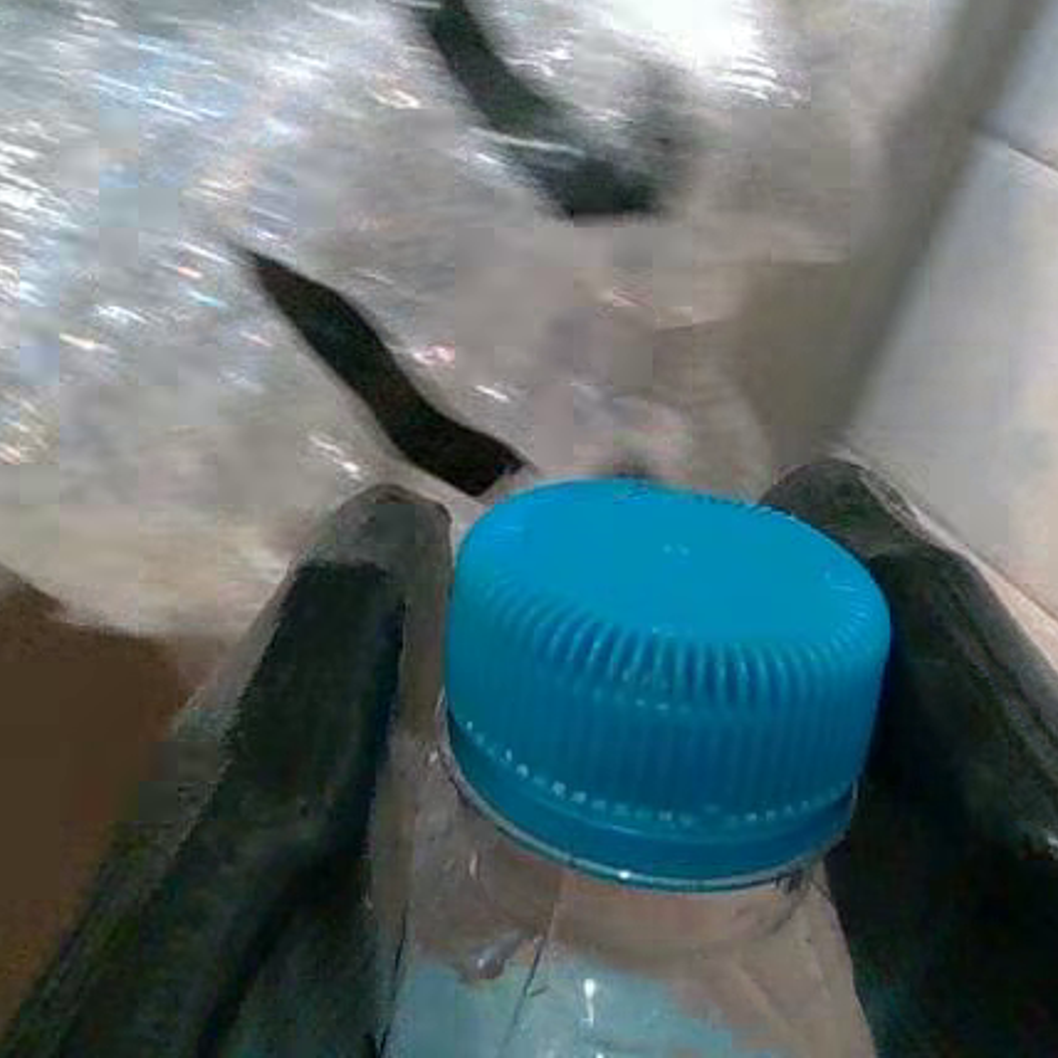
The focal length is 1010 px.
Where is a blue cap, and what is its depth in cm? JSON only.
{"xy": [668, 651], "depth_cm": 6.1}
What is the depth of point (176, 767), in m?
0.060
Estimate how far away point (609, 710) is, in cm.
6.1
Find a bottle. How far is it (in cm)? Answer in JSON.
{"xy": [636, 779], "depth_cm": 6.2}
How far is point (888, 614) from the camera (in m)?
0.072
